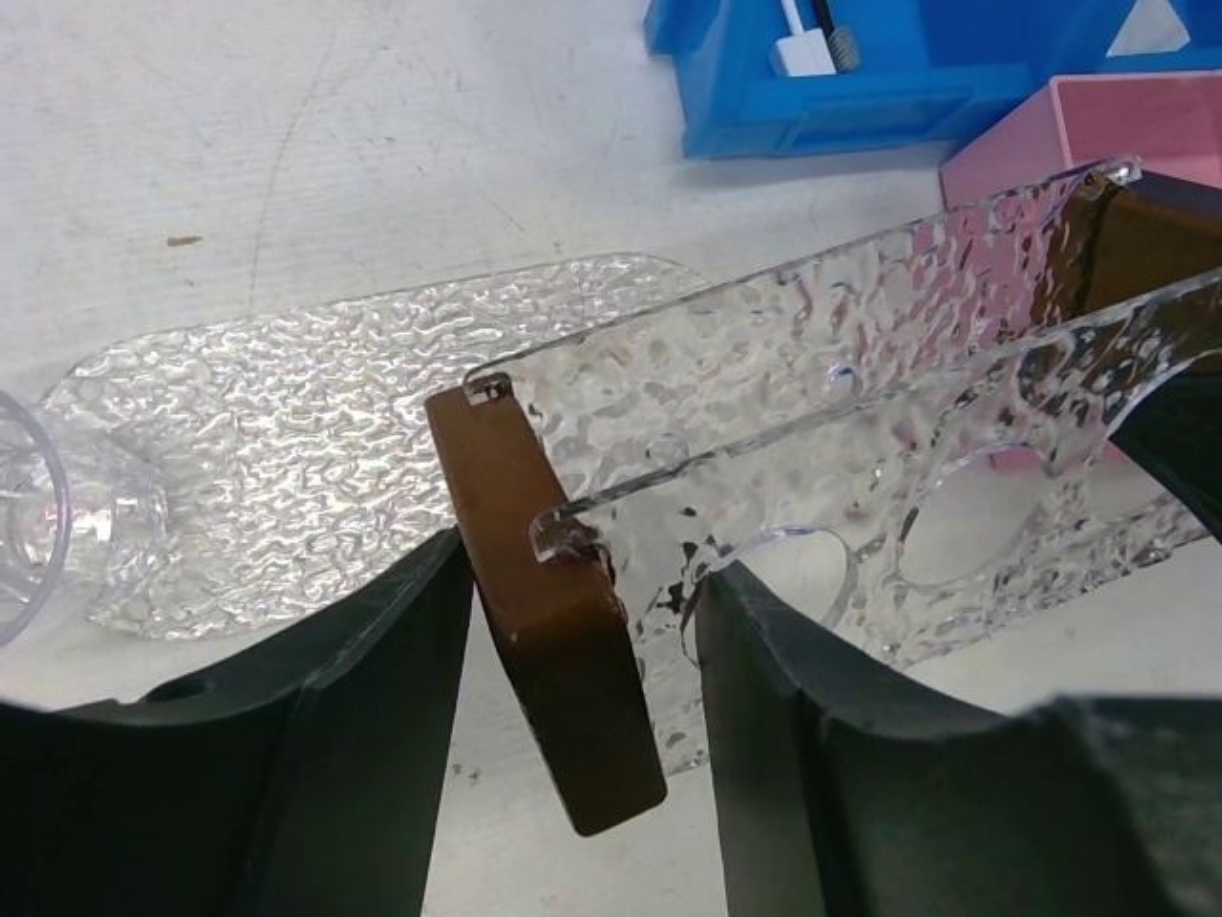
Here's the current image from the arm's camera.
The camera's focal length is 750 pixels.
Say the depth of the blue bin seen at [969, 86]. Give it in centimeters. 29.3 cm.
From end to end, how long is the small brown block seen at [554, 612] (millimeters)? 85 mm.
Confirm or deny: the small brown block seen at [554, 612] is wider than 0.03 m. No.
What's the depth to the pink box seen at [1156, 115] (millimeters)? 324 mm.
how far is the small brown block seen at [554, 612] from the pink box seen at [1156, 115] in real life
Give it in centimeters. 37.1 cm.
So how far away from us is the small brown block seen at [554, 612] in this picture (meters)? 0.109 m.
